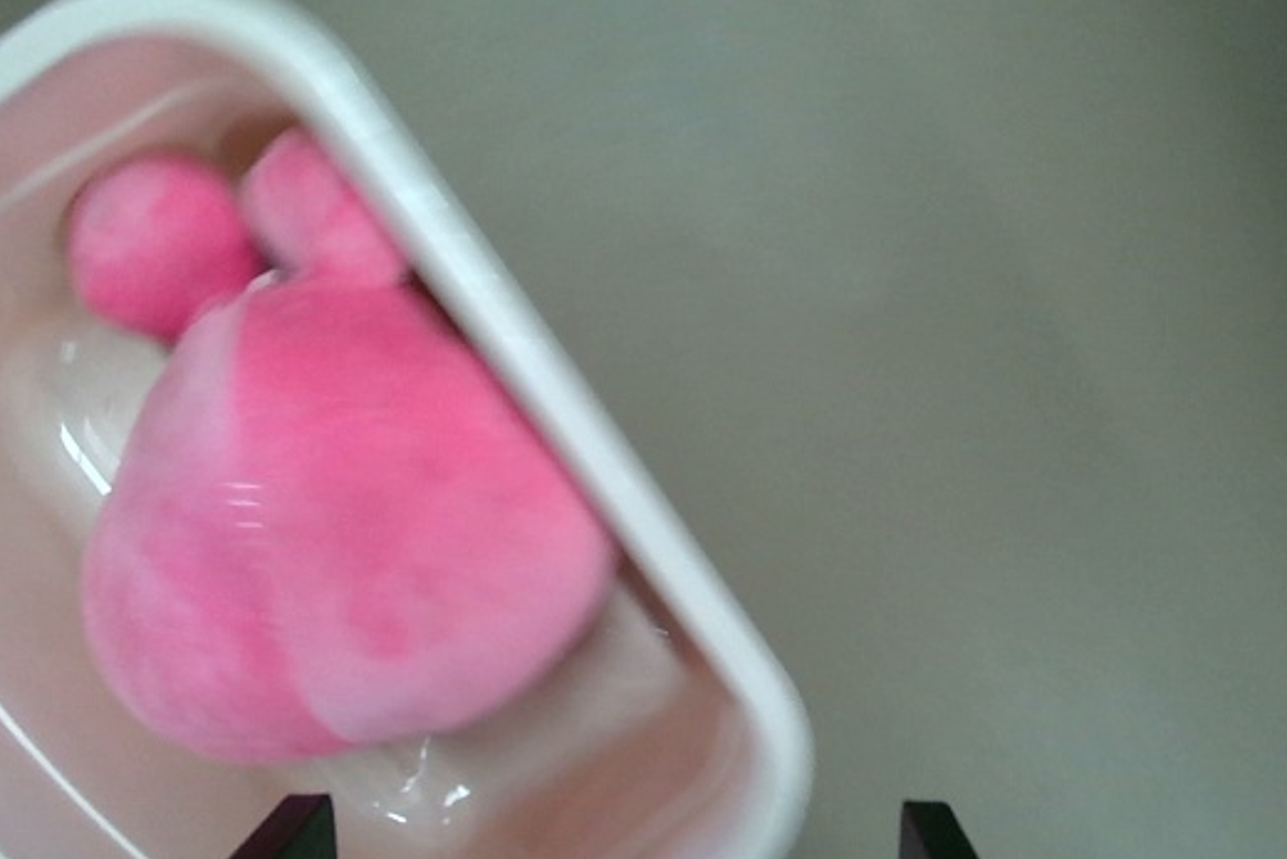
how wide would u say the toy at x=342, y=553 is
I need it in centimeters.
About 14.5 cm.

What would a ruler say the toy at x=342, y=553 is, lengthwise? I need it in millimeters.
About 215 mm.

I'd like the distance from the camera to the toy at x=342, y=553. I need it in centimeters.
About 28.6 cm.

